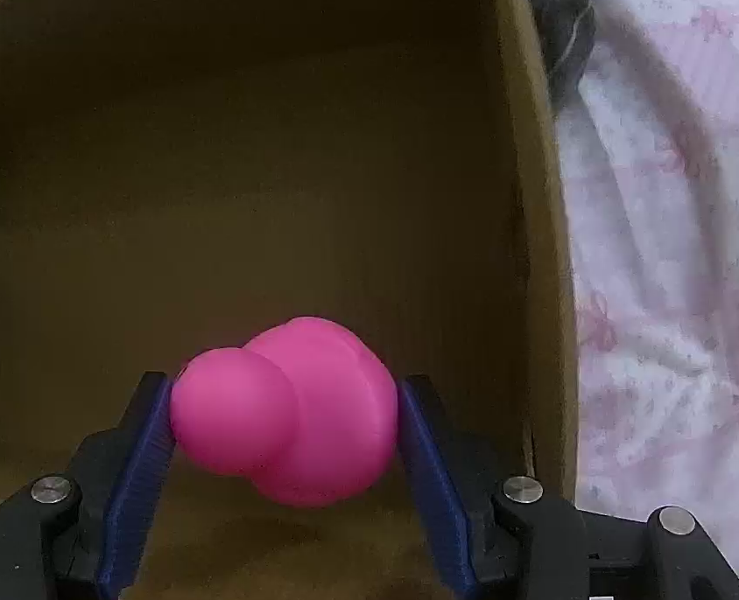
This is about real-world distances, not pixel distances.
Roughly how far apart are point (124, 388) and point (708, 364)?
25.3 cm

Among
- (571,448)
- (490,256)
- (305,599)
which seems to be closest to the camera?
(571,448)

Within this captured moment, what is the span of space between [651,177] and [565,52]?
6.6 centimetres

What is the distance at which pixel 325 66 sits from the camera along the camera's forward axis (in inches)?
7.85

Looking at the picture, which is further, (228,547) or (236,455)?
(228,547)

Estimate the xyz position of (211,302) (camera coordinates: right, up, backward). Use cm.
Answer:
(-6.4, -0.1, -21.3)

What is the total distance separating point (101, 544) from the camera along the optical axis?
0.066 m

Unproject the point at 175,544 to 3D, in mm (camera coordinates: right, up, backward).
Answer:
(-61, -83, -157)

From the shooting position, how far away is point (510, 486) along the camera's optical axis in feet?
0.268

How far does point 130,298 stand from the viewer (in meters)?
0.220

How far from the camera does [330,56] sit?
7.82 inches

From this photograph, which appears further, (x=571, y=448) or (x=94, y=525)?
(x=571, y=448)

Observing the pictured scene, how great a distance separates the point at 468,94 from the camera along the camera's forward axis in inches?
7.47

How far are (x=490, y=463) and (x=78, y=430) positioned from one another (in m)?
0.209

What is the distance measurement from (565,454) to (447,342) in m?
0.098

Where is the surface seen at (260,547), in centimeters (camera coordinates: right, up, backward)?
(-3.2, -8.0, -15.7)

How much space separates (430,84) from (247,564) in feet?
0.584

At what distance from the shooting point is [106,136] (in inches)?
8.68

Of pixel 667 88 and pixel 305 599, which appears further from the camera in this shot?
pixel 667 88

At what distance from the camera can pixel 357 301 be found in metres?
0.202

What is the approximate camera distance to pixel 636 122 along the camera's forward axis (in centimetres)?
22.0

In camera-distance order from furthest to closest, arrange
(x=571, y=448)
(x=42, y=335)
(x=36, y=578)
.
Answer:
(x=42, y=335), (x=571, y=448), (x=36, y=578)

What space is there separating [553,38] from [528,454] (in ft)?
0.535
